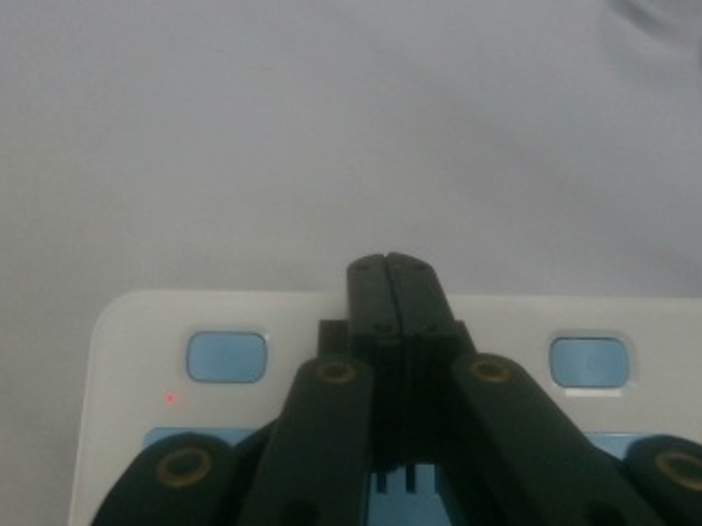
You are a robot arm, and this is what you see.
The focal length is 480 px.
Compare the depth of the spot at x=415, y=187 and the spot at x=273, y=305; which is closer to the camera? the spot at x=273, y=305
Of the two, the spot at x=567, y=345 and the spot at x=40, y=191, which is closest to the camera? the spot at x=567, y=345
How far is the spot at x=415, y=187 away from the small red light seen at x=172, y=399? 3.7in
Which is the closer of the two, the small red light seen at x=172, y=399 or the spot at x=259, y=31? the small red light seen at x=172, y=399
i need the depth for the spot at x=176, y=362 4.3in
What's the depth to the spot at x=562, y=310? 4.5in
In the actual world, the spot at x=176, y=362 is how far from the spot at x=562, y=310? 3.6in
